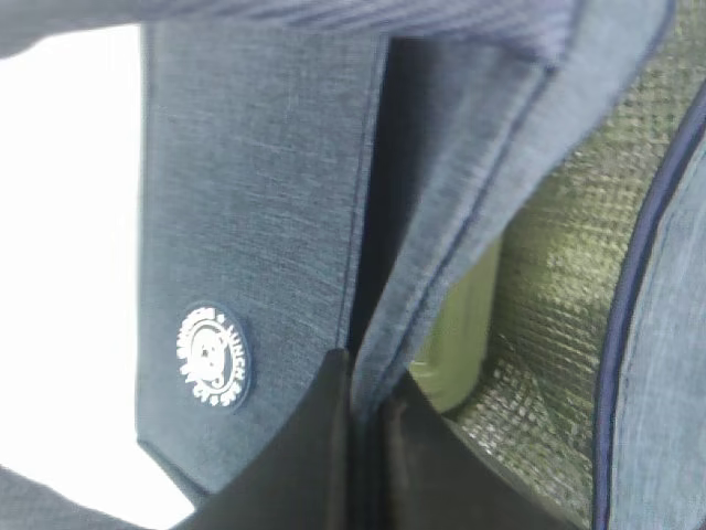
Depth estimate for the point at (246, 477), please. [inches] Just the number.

2.8

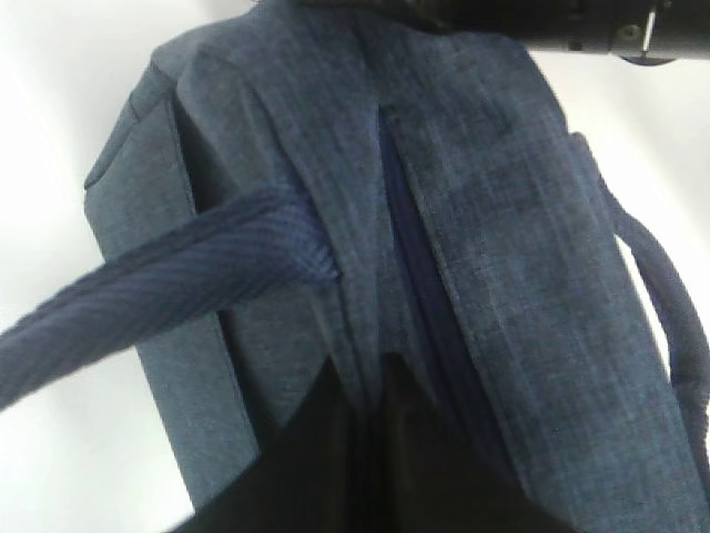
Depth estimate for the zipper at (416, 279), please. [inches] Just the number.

4.4

